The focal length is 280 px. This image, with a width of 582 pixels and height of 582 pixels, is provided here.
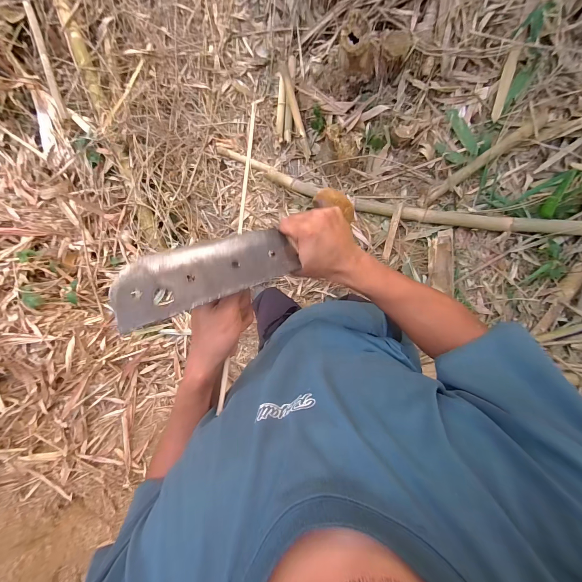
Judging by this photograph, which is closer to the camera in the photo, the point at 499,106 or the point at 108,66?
the point at 499,106

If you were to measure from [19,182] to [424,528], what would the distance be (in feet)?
6.735

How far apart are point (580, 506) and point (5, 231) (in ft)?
6.338

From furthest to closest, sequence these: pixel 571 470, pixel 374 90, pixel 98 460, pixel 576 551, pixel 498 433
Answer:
pixel 374 90 → pixel 98 460 → pixel 498 433 → pixel 571 470 → pixel 576 551

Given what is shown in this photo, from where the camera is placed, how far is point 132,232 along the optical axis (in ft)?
4.301

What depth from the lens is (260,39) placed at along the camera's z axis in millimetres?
1537

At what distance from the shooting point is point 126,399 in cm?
121.4

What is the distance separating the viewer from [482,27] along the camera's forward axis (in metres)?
1.124

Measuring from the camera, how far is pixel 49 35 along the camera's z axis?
158.0cm

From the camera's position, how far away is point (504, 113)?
1.242 m

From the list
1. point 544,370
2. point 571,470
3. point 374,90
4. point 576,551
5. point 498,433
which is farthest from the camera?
point 374,90

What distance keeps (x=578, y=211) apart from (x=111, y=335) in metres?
2.168

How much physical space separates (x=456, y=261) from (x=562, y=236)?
0.409 m

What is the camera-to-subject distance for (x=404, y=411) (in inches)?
9.06

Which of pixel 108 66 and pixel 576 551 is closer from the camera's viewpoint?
pixel 576 551

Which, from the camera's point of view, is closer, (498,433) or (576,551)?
(576,551)

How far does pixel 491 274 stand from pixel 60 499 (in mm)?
2017

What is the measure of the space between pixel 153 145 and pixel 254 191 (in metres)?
0.577

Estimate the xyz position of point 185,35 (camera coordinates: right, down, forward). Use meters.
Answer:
(-0.596, -1.451, 1.598)

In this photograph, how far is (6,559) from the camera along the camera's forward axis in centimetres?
100.6

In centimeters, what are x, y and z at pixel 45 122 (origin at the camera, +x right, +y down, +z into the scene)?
(-127.0, -87.2, 145.6)

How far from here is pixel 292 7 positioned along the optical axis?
1448mm

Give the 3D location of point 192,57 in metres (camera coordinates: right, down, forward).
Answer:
(-0.559, -1.321, 1.591)
